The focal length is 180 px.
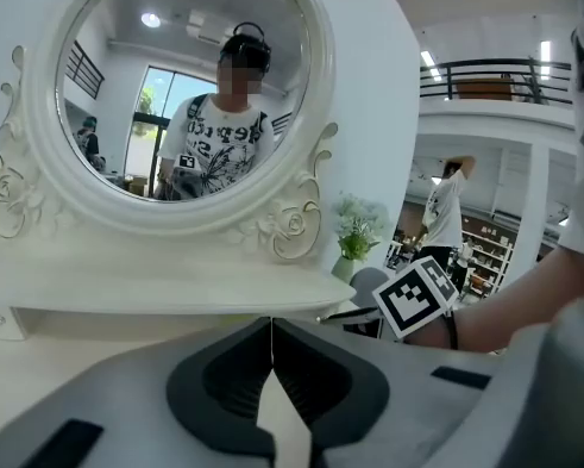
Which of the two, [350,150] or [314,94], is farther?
[350,150]

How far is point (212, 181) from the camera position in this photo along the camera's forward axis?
10.65 inches

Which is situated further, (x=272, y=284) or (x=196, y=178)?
(x=272, y=284)

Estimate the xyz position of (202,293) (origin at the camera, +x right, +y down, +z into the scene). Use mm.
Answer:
(-123, 84, 225)

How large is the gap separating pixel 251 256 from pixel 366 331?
0.776 ft

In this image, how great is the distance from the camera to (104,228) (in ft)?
0.586

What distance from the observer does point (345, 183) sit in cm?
46.6

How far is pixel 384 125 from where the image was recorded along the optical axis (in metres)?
0.524

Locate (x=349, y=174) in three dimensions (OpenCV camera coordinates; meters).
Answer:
(0.155, -0.159, 0.465)

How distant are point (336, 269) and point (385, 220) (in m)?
0.179

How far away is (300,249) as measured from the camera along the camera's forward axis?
1.306 ft

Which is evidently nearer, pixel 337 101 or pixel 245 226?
pixel 245 226

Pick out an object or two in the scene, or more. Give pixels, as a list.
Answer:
- oval mirror [182,69]

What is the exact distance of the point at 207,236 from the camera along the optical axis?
284mm

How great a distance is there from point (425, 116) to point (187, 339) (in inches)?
138.09

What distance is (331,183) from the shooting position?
42.8 centimetres

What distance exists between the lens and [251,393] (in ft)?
0.254

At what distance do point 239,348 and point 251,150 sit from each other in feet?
0.987
